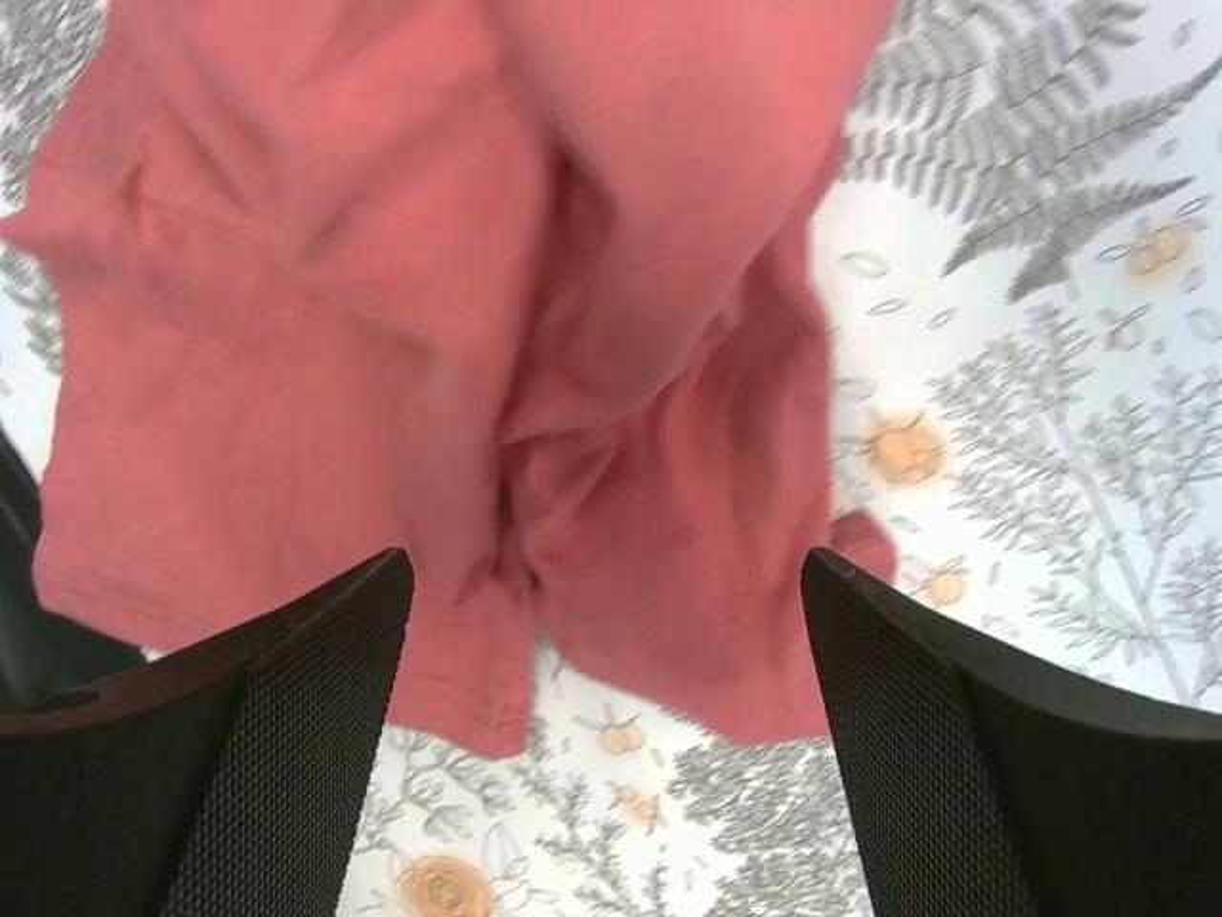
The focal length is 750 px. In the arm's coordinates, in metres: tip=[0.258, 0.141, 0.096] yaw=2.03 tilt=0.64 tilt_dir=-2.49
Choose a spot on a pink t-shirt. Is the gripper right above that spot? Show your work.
Pink t-shirt: pixel (434, 277)
Going straight down, the gripper lands at: (640, 478)
Offset right in the image ≈ -0.042 m
Offset up in the image ≈ 0.055 m
Image right, in the arm's axes = (cos(yaw), sin(yaw)) = (cos(2.03), sin(2.03)) = (-0.443, 0.896)
Image up, in the arm's axes = (-sin(yaw), cos(yaw)) = (-0.896, -0.443)
Move = offset right × image right + offset up × image up = -0.042 × (-0.443, 0.896) + 0.055 × (-0.896, -0.443) = (-0.031, -0.062) m
Target = tip + move = (0.258, 0.141) + (-0.031, -0.062) = (0.227, 0.079) m
Distance to move = √((-0.031)² + (-0.062)²) = 0.069 m
Lined up (within 0.02 m)? 0.069 ≥ 0.02, so no
